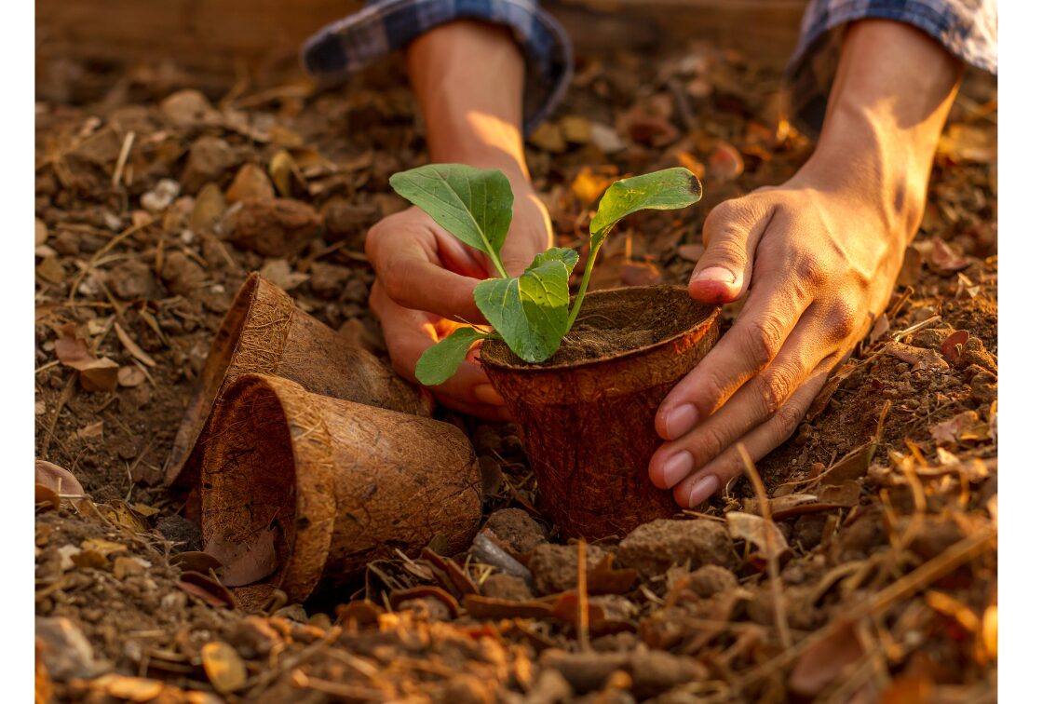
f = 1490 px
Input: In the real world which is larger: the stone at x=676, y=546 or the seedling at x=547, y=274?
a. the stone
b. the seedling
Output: b
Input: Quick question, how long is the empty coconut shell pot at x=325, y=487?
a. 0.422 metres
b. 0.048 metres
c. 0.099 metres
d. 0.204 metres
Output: c
